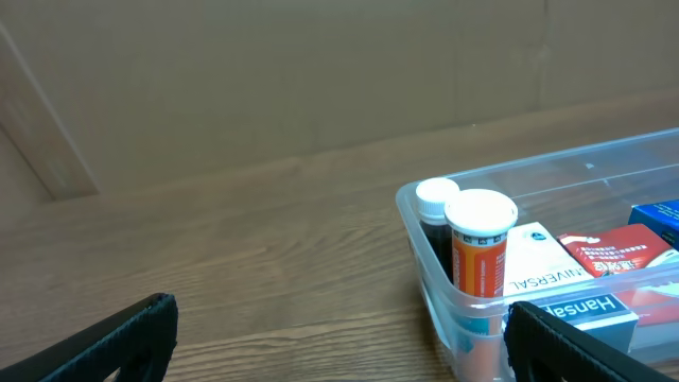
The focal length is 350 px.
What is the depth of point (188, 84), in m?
0.555
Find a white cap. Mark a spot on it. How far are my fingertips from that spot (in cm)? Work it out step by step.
Where the fingertips would meet: at (337, 314), depth ≈ 9.5 cm
White cap: at (437, 189), depth ≈ 23.6 cm
Ahead = object depth - fingertip depth = 23.6 - 9.5 = 14.1 cm
Right of the fingertips ≈ 6.7 cm
Down from the fingertips ≈ -3.5 cm
Distance = √(ahead² + right² + down²) = √(14.1² + 6.7² + (-3.5)²) = 16.0 cm
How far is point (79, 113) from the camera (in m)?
0.566
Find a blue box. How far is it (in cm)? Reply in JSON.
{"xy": [656, 215], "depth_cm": 29.0}
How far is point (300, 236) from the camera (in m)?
0.414
